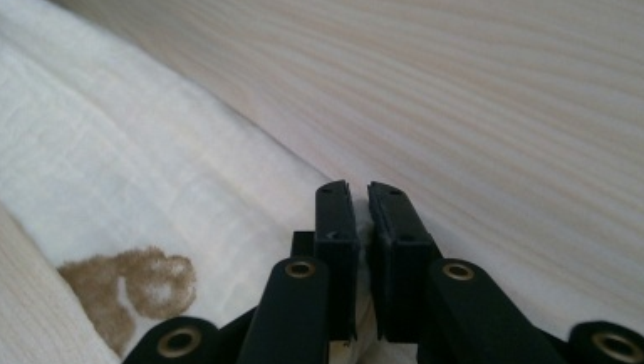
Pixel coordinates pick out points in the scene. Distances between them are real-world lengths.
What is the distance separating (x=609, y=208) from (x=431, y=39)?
0.097 metres

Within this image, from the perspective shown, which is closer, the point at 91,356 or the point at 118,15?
the point at 91,356

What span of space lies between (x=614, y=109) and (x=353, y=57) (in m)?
0.104

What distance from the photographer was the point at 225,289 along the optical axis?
0.305 feet

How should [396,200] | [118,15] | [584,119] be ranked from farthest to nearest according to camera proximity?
1. [118,15]
2. [584,119]
3. [396,200]

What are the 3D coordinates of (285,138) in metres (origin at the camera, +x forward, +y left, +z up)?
(0.142, 0.014, 0.017)

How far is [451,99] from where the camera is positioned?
146mm

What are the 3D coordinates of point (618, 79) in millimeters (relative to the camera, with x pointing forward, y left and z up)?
(145, -119, 41)

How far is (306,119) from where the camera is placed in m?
0.146

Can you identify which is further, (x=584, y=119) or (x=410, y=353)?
(x=584, y=119)

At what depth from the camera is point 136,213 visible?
11.0cm

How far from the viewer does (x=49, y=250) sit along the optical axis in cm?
11.1

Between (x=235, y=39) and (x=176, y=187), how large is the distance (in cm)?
9.1

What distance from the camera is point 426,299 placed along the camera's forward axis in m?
0.068

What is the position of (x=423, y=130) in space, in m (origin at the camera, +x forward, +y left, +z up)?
(0.140, -0.039, 0.020)

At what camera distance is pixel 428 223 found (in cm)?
12.1

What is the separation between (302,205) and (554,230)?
0.082m

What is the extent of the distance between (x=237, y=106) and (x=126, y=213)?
0.208 feet

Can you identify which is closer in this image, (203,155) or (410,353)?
(410,353)

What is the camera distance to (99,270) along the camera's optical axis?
3.77 inches

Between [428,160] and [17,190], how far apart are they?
146 mm

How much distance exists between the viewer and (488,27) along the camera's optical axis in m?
0.166

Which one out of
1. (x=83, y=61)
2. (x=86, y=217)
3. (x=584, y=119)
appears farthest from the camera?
(x=83, y=61)
